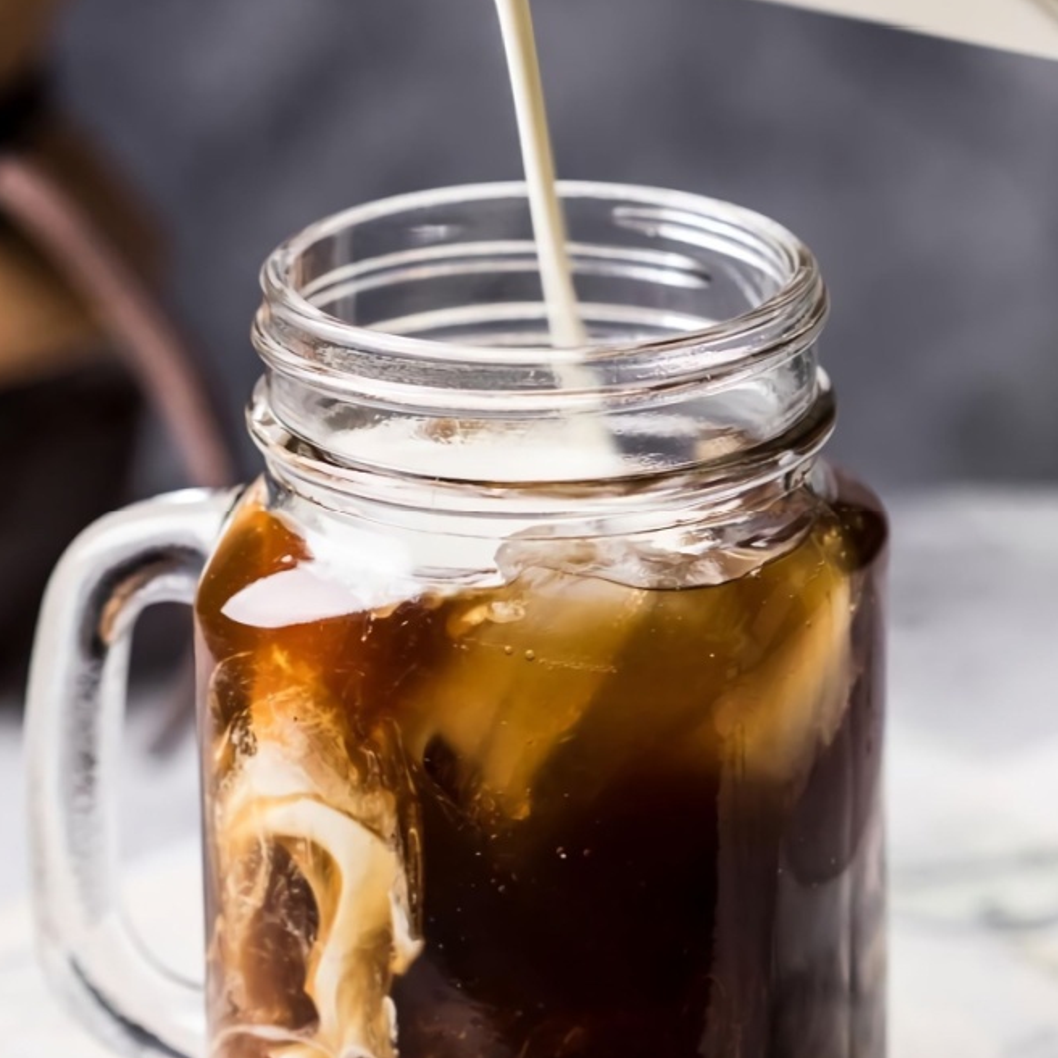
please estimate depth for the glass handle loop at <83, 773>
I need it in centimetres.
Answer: Approx. 49.3 centimeters.
